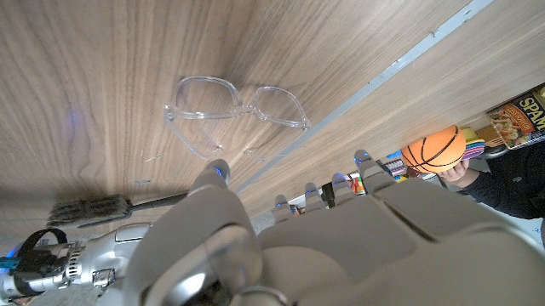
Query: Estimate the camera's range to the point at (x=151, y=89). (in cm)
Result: I'd say 18.4 centimetres.
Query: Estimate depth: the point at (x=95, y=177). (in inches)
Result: The point at (x=95, y=177) sits about 12.4 inches away.
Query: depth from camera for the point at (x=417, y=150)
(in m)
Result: Estimated at 0.413 metres.
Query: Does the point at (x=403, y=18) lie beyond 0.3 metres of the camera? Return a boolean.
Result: false
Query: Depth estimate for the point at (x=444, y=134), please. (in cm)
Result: Approximately 38.5 centimetres.
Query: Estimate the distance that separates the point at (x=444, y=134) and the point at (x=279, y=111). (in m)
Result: Around 0.369 metres.
